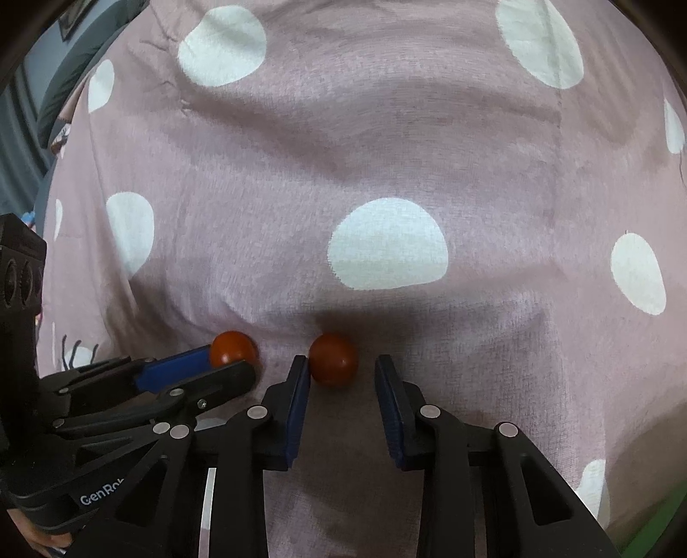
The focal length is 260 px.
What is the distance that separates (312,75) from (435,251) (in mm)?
124

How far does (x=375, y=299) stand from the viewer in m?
0.12

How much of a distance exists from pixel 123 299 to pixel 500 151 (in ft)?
0.95

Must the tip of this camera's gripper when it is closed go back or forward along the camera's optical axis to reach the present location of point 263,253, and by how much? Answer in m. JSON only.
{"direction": "forward", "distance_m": 0.023}

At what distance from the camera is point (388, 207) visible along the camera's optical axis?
0.502 feet

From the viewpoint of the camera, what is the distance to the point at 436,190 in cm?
14.4

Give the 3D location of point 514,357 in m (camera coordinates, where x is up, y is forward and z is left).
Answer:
(-0.025, 0.087, -0.069)

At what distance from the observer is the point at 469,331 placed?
105mm

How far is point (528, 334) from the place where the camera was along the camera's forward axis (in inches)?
3.43

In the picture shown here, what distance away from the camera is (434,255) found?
0.14 meters

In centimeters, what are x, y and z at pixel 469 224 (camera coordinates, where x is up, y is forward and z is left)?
(4.2, 14.4, -7.7)

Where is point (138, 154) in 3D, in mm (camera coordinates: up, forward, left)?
(114, 145, 167)

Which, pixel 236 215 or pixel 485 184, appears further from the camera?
pixel 236 215

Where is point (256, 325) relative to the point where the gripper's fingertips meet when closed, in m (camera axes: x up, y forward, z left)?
(0.020, 0.007, 0.047)

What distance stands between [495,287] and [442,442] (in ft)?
0.25

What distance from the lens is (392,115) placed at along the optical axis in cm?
11.9

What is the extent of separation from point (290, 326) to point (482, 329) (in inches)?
3.62

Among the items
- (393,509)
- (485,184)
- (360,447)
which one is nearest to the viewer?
(393,509)

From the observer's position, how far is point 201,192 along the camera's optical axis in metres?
0.16

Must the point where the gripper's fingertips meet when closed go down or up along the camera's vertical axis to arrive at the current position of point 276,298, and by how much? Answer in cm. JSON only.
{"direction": "up", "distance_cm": 3.4}

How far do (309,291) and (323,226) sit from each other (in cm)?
4.5

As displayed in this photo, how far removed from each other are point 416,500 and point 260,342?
113 millimetres

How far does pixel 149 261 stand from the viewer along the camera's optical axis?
0.15m

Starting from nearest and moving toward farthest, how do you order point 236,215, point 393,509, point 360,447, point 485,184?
1. point 393,509
2. point 360,447
3. point 485,184
4. point 236,215

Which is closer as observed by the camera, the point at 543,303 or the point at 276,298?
the point at 543,303

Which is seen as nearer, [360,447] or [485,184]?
[360,447]

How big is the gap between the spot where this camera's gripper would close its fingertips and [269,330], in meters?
0.04
